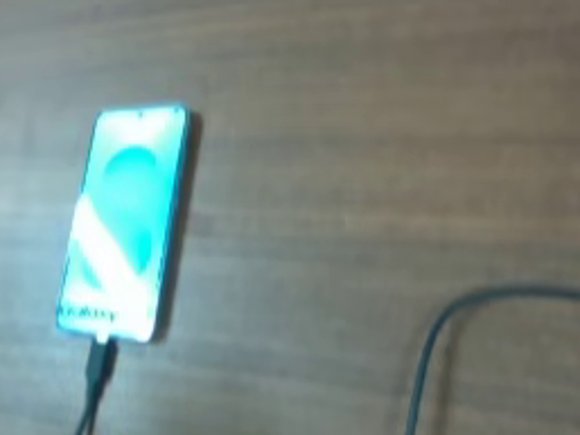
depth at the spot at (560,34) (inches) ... 16.0
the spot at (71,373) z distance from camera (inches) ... 16.7
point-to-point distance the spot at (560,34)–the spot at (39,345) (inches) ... 13.5
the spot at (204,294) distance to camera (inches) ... 16.3
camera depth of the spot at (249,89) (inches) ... 17.8
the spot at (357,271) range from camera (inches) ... 15.5
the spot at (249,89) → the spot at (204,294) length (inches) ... 5.1
